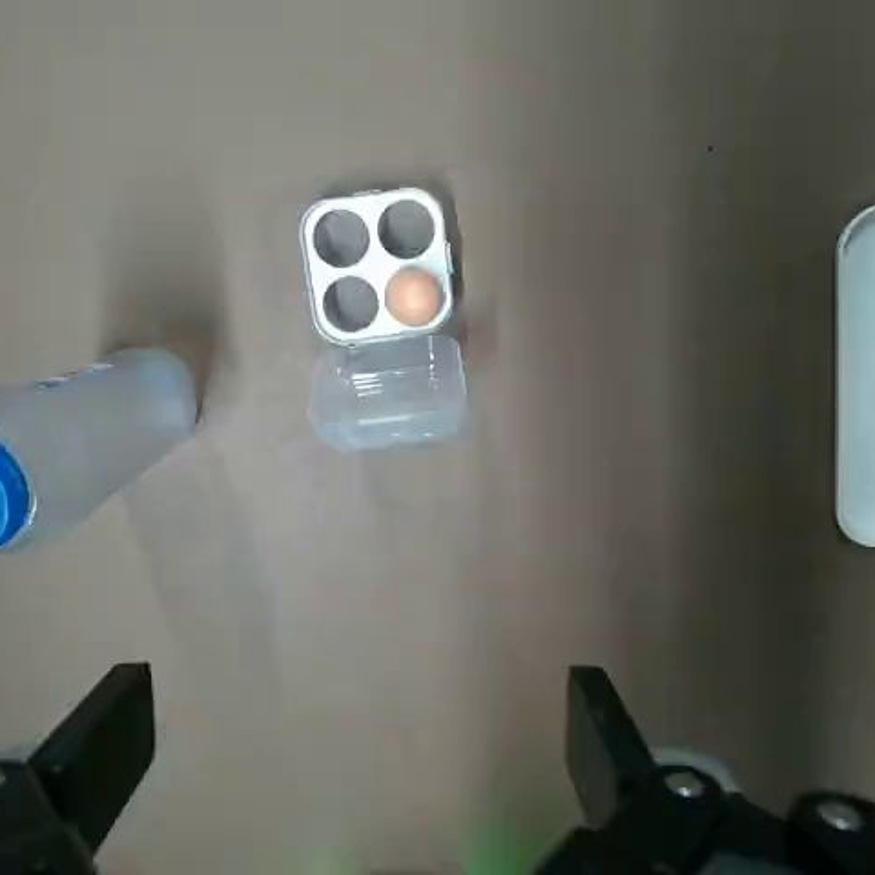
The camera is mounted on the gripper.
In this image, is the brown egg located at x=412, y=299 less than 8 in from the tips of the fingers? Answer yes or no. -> no
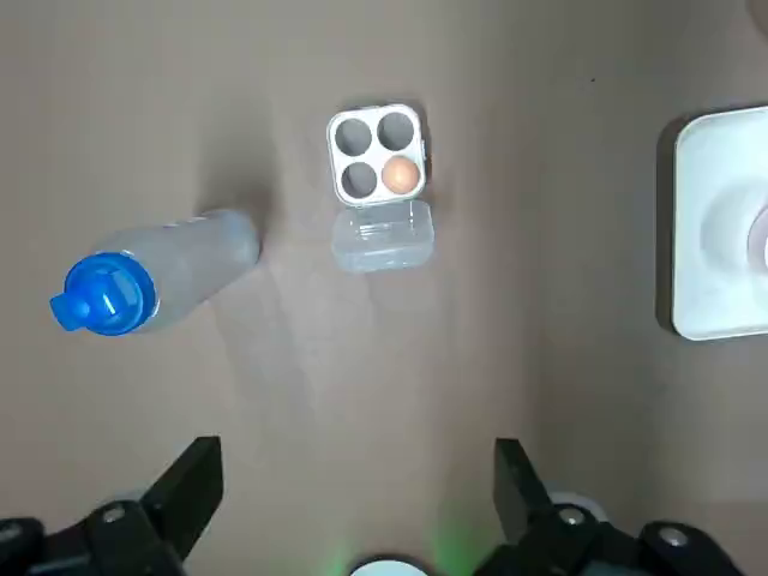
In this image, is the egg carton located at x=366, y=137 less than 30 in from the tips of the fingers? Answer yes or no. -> yes
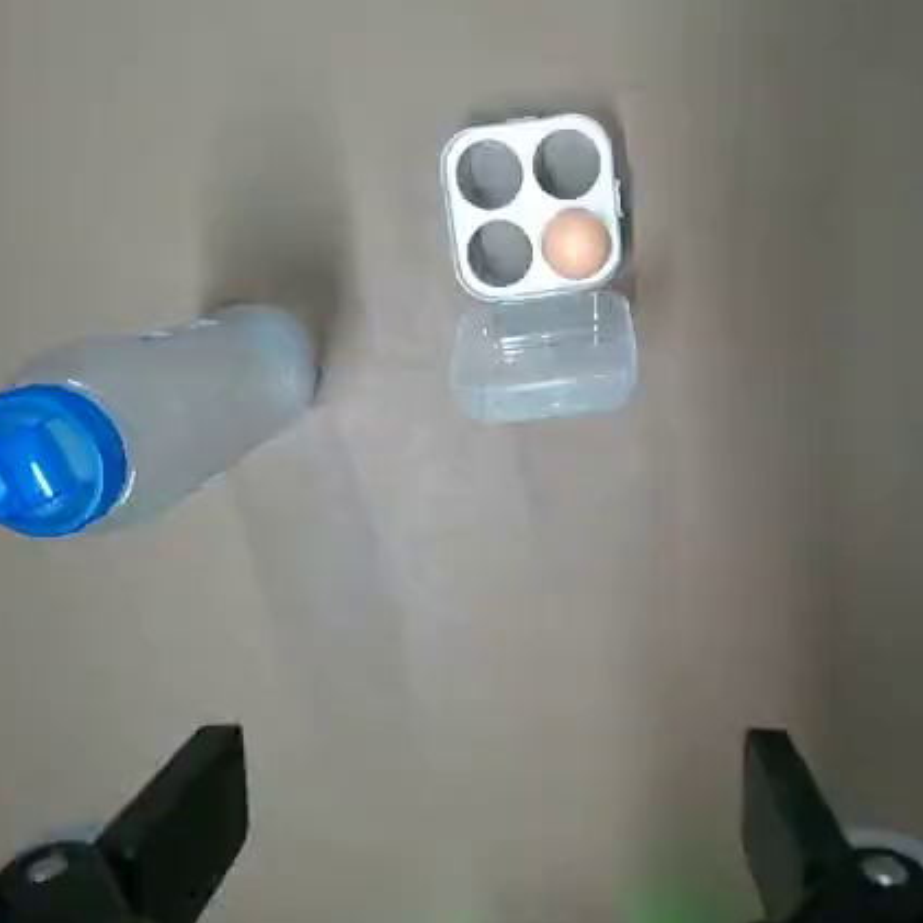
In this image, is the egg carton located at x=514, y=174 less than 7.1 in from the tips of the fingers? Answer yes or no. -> no
